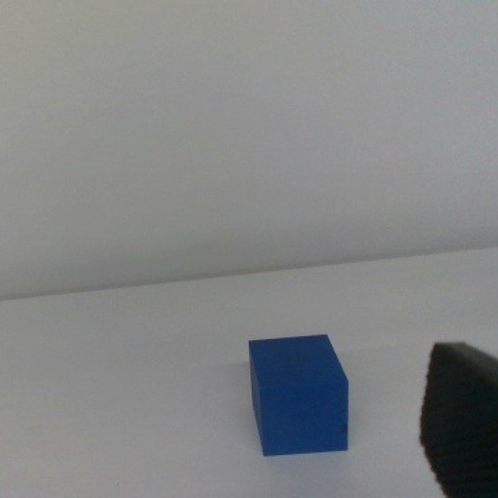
How wide do my fingers need to spread to hold the blue cube? Spell it out. Two inches.
What's the range from the camera to the blue cube? Spell it out. Fourteen inches.
